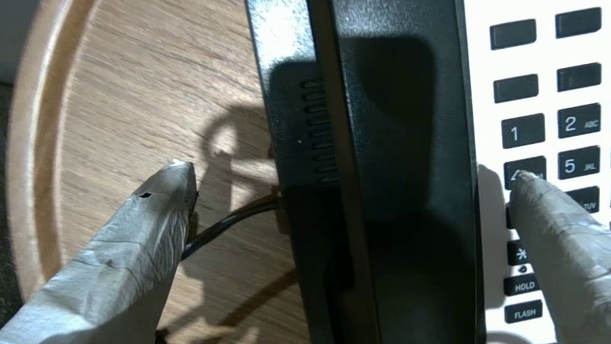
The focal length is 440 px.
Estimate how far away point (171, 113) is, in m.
0.19
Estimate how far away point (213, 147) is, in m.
0.19
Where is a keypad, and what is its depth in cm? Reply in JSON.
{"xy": [520, 128], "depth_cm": 14.8}
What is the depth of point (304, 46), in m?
0.13
